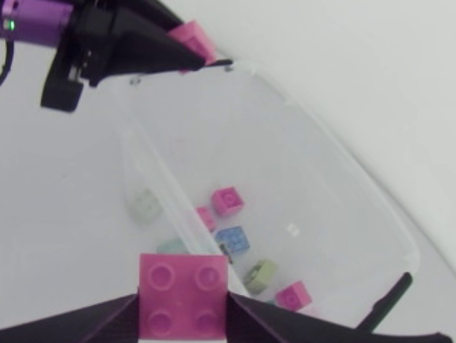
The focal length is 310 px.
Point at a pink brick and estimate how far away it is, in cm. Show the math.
Location: (182, 280)
Endpoints: (182, 256), (182, 339)
Size in the image = 339 − 256 = 83 px
Actual size ≈ 2.8 cm
Depth = focal length × actual size ÷ size in the image = 310 × 2.8 ÷ 83 = 10.5 cm
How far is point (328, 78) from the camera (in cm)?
52.0
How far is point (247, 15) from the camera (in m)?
0.559
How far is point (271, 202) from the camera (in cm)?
44.7
